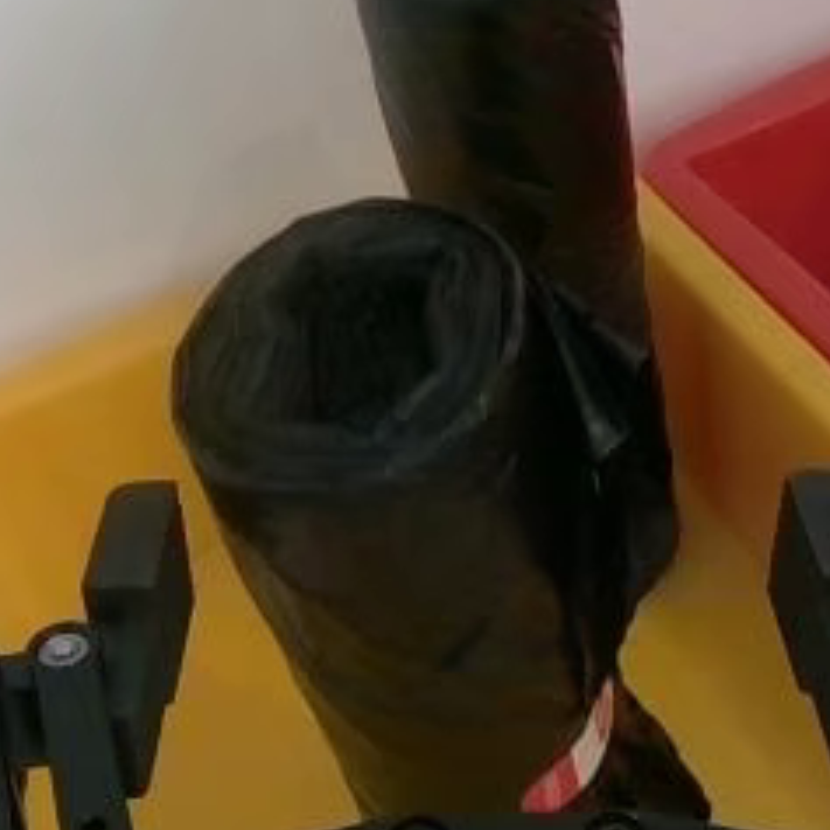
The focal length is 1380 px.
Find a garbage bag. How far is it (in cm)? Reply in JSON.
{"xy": [383, 407], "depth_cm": 14.8}
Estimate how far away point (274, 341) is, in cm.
15.6
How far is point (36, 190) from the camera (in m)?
0.295
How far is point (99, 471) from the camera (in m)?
0.328
